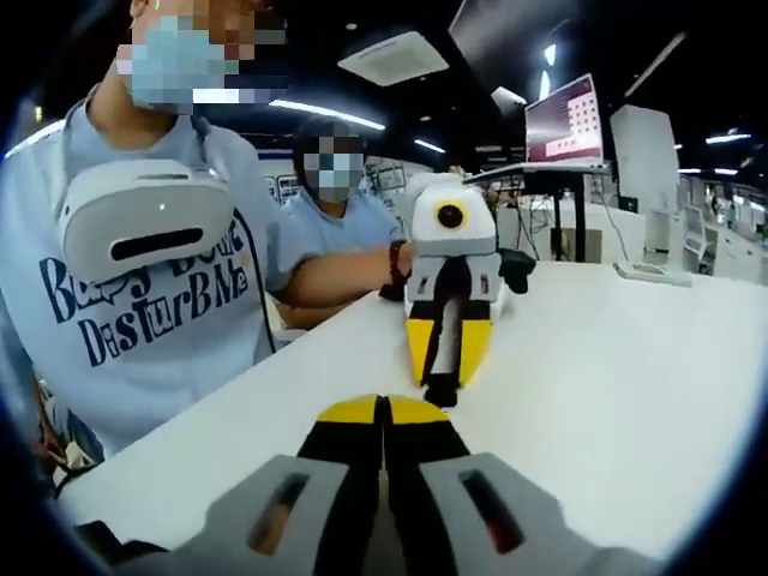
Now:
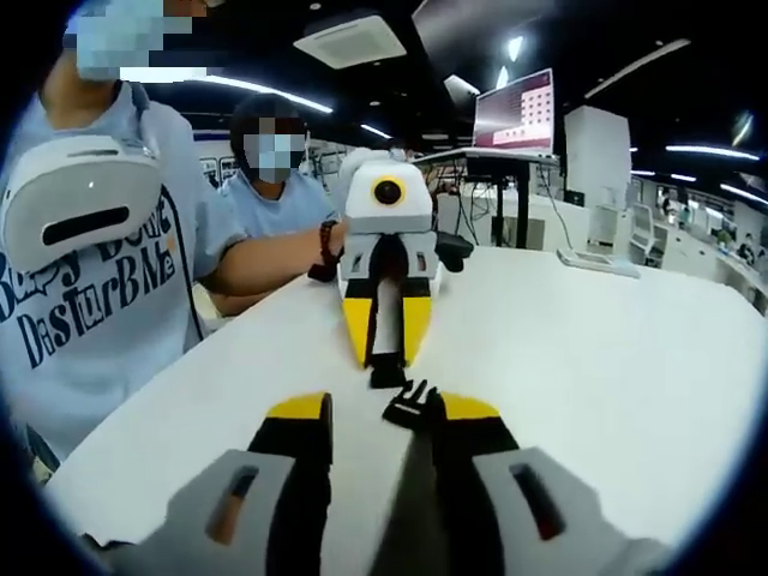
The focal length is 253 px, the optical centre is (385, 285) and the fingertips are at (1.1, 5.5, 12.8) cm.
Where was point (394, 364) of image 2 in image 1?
[449, 385]
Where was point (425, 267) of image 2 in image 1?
[487, 289]
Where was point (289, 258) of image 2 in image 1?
[358, 275]
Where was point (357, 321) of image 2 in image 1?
[417, 341]
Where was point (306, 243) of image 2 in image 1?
[375, 262]
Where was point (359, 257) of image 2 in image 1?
[425, 279]
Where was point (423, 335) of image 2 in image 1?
[480, 357]
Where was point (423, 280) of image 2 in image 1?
[484, 303]
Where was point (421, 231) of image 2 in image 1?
[485, 253]
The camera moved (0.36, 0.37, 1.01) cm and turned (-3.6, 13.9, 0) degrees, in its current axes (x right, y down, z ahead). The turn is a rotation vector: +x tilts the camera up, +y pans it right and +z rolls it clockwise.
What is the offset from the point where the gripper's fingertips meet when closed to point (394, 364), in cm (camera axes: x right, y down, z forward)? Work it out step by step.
In image 1: (449, 385)
Lens distortion: small
Without the rotation = (449, 385) rotated by (3.6, -13.9, 0) degrees = (386, 364)
Parallax in x = 386 - 394 = -8 px, too small to triangulate
Estimated depth ≈ 15.9 cm
Right of the camera = (x - centre x) · depth / focal length = (394 - 385) · 15.9 / 253 = 0.6 cm
Down from the camera = (y - centre y) · depth / focal length = (364 - 285) · 15.9 / 253 = 5.0 cm
Offset = (right, down, depth) - fingertips = (0.6, 5.0, 15.9) - (1.1, 5.5, 12.8) = (-0.5, -0.5, 3.1) cm
Between the fingers? no
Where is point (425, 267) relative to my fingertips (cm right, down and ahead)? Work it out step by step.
In image 1: (487, 289)
Lens distortion: small
Without the rotation = (487, 289) rotated by (3.6, -13.9, 0) degrees = (421, 273)
Parallax in y = 273 - 267 = 6 px, too small to triangulate
Estimated depth ≈ 20.2 cm
Right of the camera = (x - centre x) · depth / focal length = (425 - 385) · 20.2 / 253 = 3.2 cm
Down from the camera = (y - centre y) · depth / focal length = (267 - 285) · 20.2 / 253 = -1.4 cm
Offset = (right, down, depth) - fingertips = (3.2, -1.4, 20.2) - (1.1, 5.5, 12.8) = (2.1, -6.9, 7.4) cm
Between the fingers? no
